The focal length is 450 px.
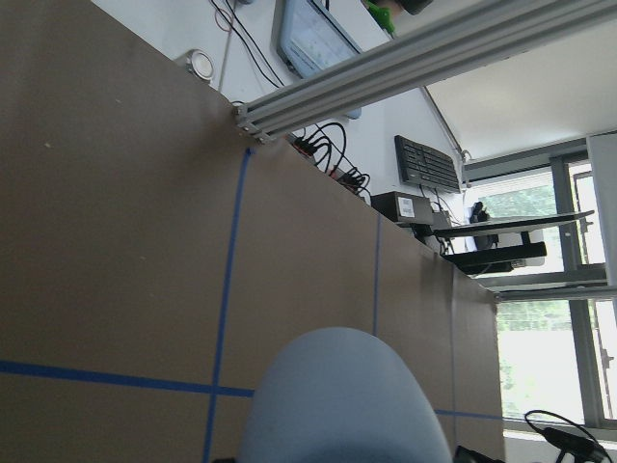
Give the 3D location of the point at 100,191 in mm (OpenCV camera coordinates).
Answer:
(-230, -46, 495)

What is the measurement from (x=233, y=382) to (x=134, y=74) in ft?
1.363

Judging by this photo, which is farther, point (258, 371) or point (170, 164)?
point (258, 371)

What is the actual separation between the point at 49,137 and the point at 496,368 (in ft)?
4.698

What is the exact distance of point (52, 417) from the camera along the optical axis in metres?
0.427

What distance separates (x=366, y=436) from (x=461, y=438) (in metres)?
1.210

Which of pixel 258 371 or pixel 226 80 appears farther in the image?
pixel 226 80

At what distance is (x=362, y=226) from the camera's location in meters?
0.930

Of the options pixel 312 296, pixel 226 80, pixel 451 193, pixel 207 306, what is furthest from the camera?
pixel 451 193

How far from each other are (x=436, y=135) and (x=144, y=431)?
4.654ft

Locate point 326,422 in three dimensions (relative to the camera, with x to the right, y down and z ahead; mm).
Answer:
(5, 49, 117)

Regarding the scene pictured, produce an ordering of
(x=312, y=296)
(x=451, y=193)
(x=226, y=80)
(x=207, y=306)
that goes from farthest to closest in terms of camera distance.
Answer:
(x=451, y=193)
(x=226, y=80)
(x=312, y=296)
(x=207, y=306)

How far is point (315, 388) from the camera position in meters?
0.131

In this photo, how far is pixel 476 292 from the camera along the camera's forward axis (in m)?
1.417

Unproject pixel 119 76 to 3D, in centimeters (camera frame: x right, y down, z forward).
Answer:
(-22.5, -18.6, 53.2)

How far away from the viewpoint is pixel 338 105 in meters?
0.601

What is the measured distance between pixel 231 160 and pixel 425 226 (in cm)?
77.8

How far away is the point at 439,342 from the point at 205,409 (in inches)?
29.12

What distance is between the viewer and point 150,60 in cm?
57.0

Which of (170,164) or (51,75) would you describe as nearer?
(51,75)

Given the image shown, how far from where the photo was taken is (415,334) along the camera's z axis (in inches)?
41.02

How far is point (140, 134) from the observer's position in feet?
1.784

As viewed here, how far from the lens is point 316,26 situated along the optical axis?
3.462 ft
